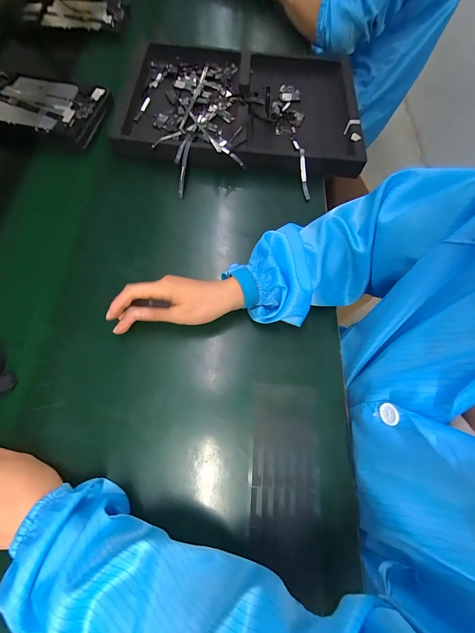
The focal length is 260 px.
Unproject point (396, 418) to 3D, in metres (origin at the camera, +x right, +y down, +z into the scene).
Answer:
(0.146, 0.094, 0.240)

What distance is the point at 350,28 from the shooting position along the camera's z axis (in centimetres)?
55.5

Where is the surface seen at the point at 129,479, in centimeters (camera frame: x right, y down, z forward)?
(-12.0, 18.1, 29.0)

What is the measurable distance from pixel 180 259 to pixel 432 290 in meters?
0.321

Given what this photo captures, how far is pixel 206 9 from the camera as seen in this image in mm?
788

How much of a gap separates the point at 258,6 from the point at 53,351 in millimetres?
1014

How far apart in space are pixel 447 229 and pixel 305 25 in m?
0.767

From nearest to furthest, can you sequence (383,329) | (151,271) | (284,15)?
(383,329)
(151,271)
(284,15)

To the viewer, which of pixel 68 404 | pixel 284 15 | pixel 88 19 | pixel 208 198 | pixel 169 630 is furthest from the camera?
pixel 284 15

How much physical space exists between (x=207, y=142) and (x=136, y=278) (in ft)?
0.855

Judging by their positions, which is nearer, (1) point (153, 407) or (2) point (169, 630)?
(2) point (169, 630)

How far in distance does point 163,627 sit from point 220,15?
1.240m

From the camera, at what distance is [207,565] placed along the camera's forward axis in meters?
0.220

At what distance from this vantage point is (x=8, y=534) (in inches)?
9.24

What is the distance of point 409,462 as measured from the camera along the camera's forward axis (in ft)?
0.710

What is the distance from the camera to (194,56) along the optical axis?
0.553 metres

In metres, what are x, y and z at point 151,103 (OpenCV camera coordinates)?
(-0.168, -0.414, 0.508)

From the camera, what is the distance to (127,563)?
0.683ft

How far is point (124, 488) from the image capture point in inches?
11.20

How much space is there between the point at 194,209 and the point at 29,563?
0.445m

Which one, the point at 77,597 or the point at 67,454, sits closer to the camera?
the point at 77,597

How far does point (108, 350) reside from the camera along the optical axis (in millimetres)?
335

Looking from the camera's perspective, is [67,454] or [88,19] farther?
[88,19]
